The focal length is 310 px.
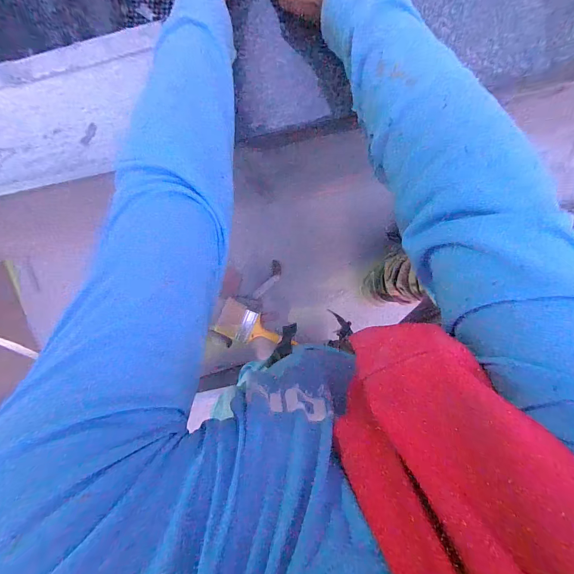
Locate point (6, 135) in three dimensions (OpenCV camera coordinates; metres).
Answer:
(-0.408, -0.220, 0.453)

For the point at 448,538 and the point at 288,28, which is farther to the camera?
the point at 288,28

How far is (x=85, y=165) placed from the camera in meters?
0.451

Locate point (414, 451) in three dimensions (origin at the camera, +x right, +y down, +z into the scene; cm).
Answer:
(7.3, 9.4, 17.8)

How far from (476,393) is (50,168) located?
0.583 metres

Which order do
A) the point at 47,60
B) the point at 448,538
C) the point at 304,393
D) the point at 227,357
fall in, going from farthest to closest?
1. the point at 227,357
2. the point at 47,60
3. the point at 304,393
4. the point at 448,538

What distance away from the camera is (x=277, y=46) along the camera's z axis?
621mm

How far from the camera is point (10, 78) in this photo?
44.8 cm

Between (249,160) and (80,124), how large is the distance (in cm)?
37.4

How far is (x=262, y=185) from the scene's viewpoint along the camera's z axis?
78.4 centimetres

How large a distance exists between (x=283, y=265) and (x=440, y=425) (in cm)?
70.2

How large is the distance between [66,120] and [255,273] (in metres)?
0.506

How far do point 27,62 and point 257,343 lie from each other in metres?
0.694

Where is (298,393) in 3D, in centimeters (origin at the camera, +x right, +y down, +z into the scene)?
(1.0, 9.5, 27.7)

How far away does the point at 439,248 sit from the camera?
0.240m

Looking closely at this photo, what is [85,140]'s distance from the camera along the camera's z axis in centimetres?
44.4

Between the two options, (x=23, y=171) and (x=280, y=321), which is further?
(x=280, y=321)

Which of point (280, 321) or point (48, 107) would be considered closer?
point (48, 107)

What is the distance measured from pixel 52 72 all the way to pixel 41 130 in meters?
0.082

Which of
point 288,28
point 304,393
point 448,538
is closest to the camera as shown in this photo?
point 448,538

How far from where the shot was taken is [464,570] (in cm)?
13.6

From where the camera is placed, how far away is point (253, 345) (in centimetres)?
85.5

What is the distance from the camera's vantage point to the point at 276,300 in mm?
875
